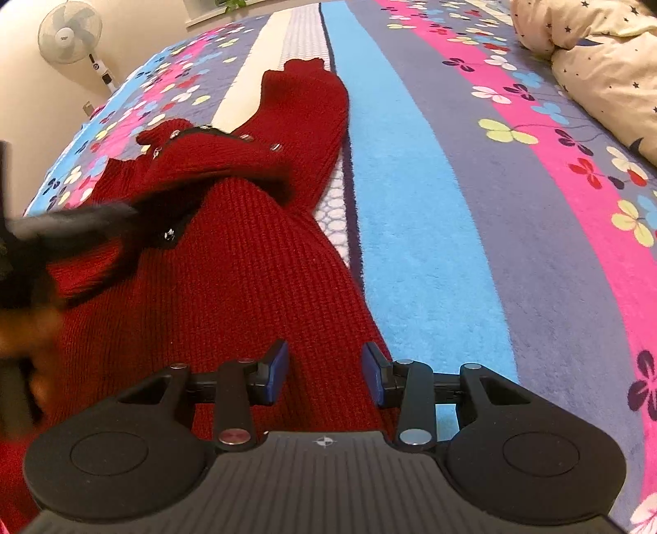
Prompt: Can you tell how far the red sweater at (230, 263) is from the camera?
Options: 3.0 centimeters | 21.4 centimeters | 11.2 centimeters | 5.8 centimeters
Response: 21.4 centimeters

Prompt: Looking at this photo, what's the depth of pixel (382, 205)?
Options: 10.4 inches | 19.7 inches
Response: 10.4 inches

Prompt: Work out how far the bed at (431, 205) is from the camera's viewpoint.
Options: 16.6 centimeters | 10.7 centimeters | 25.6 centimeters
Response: 25.6 centimeters

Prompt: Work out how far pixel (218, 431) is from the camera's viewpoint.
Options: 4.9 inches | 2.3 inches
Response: 2.3 inches

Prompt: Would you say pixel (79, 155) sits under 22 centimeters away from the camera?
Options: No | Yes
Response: No

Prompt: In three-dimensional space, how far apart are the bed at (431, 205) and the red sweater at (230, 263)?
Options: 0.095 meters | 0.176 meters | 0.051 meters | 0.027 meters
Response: 0.176 meters

